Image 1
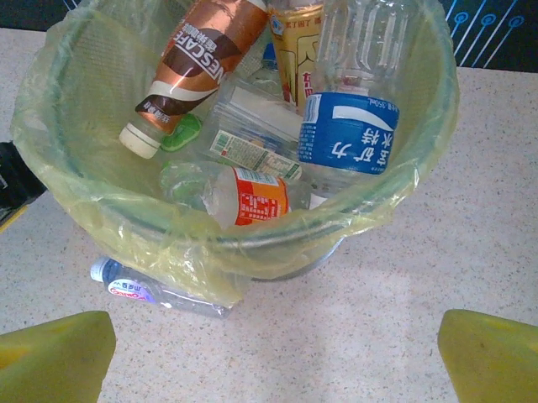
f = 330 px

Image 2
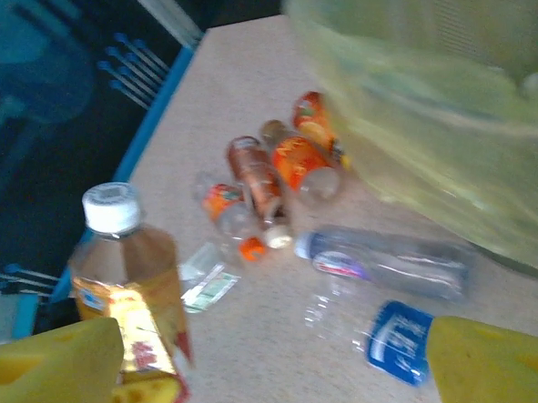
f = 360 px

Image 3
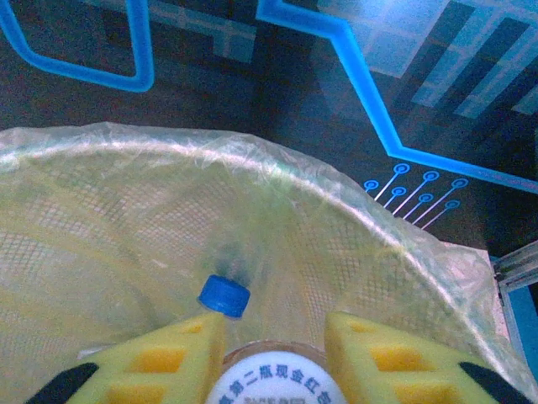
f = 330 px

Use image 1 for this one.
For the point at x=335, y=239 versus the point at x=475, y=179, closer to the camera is the point at x=335, y=239.
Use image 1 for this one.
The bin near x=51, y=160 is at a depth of 174 mm.
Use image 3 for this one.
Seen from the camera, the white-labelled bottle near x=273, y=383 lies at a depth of 67 mm.
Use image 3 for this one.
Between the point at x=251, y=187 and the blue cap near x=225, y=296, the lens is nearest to the point at x=251, y=187.
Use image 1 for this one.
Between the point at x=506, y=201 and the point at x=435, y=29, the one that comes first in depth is the point at x=435, y=29.
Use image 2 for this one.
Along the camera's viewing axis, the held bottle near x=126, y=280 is 207 mm out.
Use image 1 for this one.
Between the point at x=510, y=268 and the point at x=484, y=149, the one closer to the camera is the point at x=510, y=268.
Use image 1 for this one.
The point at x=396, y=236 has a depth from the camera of 444 mm.
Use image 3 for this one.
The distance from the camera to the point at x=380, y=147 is 351 mm.
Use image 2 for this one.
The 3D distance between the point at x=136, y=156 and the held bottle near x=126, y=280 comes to 633 mm.
